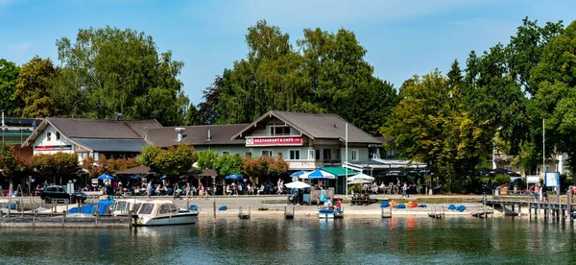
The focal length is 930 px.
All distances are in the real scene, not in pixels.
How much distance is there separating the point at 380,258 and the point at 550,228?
18.1 meters

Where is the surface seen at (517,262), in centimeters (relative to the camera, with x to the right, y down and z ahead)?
(1166, 659, 4738)

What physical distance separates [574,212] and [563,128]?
12893 millimetres

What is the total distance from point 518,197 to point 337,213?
1570 cm

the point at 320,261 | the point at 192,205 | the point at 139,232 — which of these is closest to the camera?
the point at 320,261

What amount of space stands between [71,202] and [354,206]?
2409 cm

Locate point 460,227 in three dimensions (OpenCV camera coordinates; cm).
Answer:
(1173, 643, 6359)

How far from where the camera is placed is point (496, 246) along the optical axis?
175ft

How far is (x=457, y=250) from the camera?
52.4m

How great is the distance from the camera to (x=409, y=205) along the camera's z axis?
2894 inches

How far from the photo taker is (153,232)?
61.7 metres

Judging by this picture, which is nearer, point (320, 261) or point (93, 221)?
point (320, 261)

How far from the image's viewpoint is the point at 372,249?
53000 mm

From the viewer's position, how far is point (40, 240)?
58.2 meters

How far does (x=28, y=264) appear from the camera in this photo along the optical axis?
48438 millimetres

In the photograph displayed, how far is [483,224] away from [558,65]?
20.4m

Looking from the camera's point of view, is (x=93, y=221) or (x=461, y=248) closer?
(x=461, y=248)

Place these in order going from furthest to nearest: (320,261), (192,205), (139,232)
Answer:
(192,205) > (139,232) > (320,261)

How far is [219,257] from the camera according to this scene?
50.4 m

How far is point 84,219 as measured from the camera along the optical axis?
2504 inches

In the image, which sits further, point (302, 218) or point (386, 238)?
point (302, 218)

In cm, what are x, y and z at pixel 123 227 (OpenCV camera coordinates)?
(-1117, 641, 6338)

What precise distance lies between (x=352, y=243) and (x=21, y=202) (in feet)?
93.1
